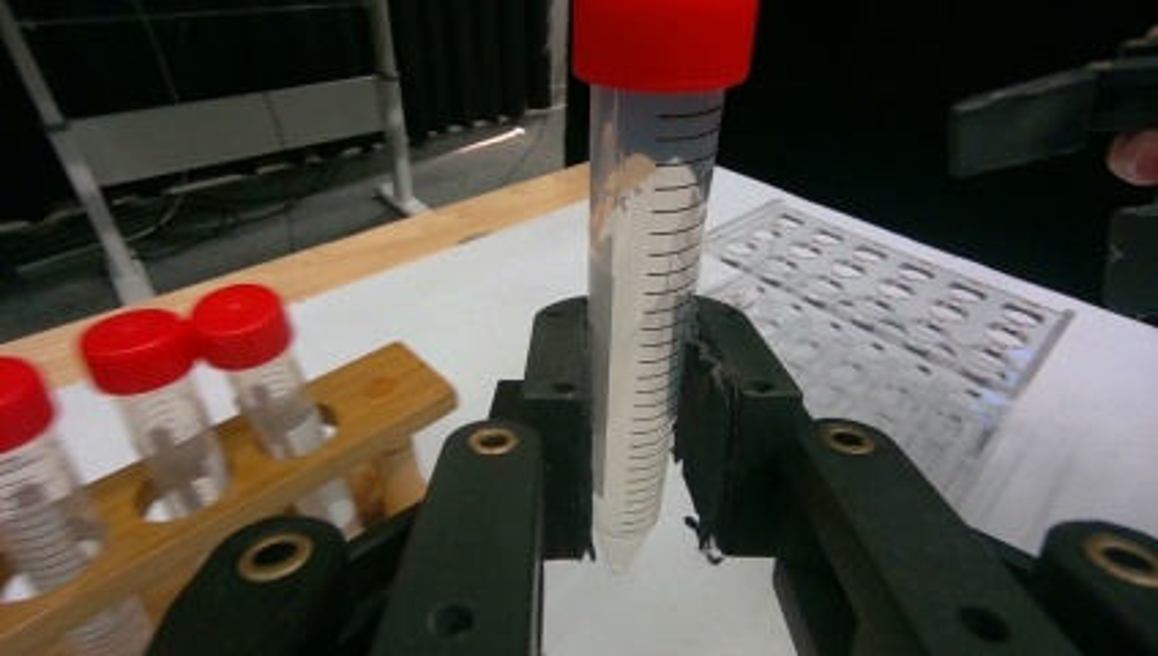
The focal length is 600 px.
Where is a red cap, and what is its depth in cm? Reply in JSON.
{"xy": [665, 47], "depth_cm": 6.0}
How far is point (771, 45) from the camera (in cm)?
103.4
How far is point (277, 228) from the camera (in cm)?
170.5
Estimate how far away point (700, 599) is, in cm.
22.5
